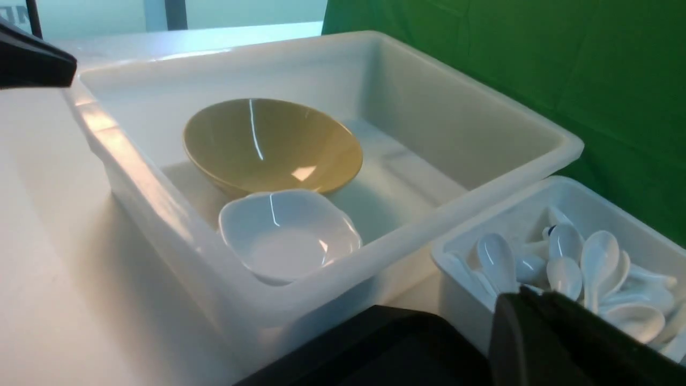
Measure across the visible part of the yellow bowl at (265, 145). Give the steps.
Real size ~ 22.4 cm
Opposite edges: (185, 150), (359, 142)
Size in pixels = sqrt((359 - 185)**2 + (150 - 142)**2) = 174 px
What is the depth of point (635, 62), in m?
0.584
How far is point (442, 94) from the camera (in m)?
0.764
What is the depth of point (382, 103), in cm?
87.1
